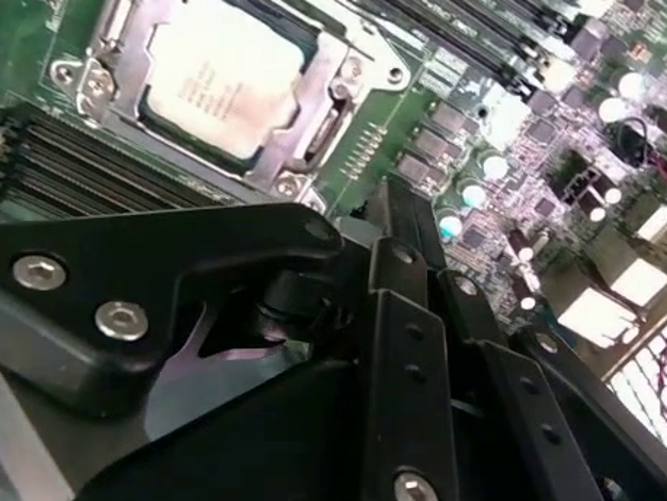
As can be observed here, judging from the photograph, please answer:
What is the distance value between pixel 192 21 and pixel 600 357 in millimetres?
183

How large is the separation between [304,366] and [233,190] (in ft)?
0.438

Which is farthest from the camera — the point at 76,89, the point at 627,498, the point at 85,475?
the point at 76,89

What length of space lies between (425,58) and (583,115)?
59 millimetres

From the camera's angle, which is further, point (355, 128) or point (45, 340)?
point (355, 128)

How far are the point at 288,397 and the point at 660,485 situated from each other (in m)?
0.063

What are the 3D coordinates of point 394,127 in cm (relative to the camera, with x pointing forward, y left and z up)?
(20.0, -2.1, 4.3)

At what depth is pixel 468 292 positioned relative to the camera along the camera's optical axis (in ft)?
0.412

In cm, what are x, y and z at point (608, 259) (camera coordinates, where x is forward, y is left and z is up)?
(20.2, -9.9, -0.3)

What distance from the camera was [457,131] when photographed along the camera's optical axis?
195mm

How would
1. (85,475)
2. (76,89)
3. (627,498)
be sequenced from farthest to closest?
(76,89), (627,498), (85,475)

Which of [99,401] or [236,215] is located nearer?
[99,401]

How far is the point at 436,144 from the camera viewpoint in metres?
0.194

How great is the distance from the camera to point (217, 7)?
6.95 inches

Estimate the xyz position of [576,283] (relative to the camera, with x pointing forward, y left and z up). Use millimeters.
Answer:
(202, -87, -12)

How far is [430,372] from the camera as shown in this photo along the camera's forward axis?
0.282ft

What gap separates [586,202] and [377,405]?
0.155 meters

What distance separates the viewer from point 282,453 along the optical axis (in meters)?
0.071

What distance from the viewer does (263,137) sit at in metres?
0.196

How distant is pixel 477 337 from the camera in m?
0.108

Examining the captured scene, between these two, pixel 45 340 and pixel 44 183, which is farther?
pixel 44 183

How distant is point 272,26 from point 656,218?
144 millimetres

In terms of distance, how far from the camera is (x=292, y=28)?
0.593 ft
